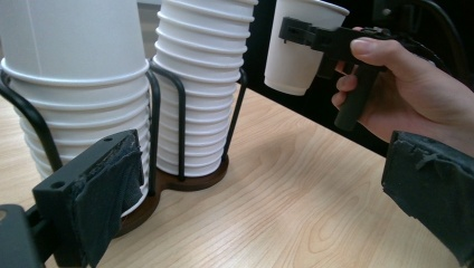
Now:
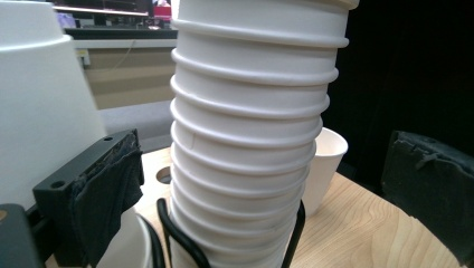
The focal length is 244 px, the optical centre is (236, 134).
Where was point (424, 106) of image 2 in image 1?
hidden
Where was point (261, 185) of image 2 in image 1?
[219, 27]
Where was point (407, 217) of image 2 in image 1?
[322, 128]
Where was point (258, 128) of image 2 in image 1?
out of view
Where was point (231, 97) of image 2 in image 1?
out of view
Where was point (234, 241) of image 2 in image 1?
[201, 71]
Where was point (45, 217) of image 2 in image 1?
on the gripper
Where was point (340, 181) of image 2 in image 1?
[277, 108]
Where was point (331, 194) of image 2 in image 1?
[270, 114]
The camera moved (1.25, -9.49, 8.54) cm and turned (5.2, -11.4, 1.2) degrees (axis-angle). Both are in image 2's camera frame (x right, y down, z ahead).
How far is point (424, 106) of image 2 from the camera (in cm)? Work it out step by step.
Match in image 1: hidden, so can't triangulate
Estimated depth ≈ 87.3 cm
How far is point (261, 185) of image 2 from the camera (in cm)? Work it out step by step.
Match in image 1: (219, 27)
Lens distortion: small
Without the rotation = (219, 27) rotated by (-5.2, 11.4, -1.2) degrees = (266, 52)
Disparity in y = 52 - 185 = -133 px
Pixels from centre = 52 - 134 = -82 px
Depth = (focal length * move down - pixels from centre * move ahead) / disparity = (244 * (-9.49) - (-82) * 8.54) / (-133) = (-2315.56 - (-700.28)) / (-133) = -1615.28 / (-133) = 12.1 cm
